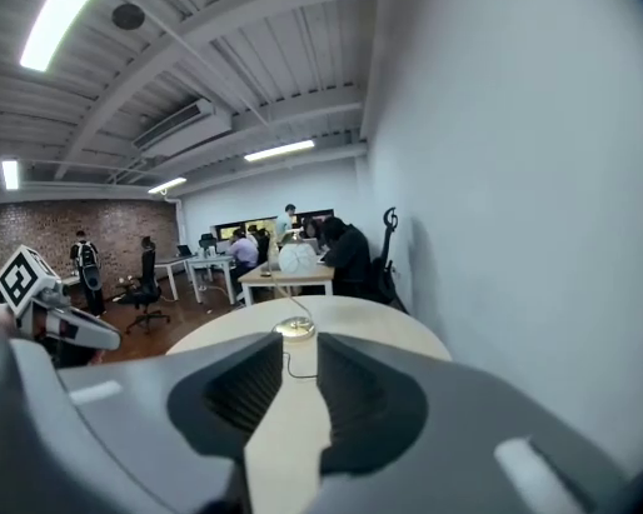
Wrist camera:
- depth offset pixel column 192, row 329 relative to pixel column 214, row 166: -1.56 m
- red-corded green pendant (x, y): red-corded green pendant not visible
